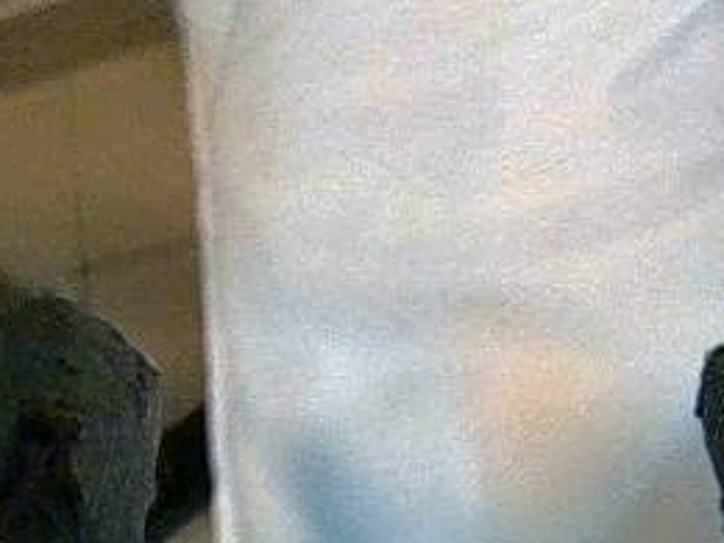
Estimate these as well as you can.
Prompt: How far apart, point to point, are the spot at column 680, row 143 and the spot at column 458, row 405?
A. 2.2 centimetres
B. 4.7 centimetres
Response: B

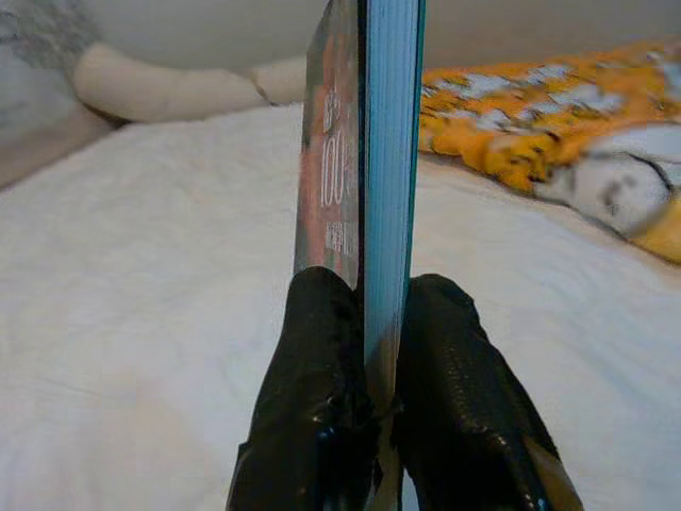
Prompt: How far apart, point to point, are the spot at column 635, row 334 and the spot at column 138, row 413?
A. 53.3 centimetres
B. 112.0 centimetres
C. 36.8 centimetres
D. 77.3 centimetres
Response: C

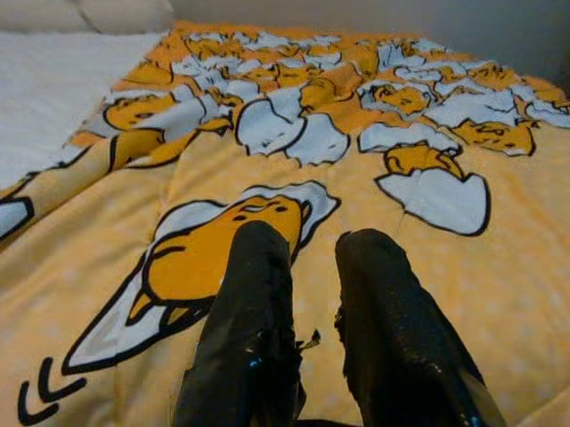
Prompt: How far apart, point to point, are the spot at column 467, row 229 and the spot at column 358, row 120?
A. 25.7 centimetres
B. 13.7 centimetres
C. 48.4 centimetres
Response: A

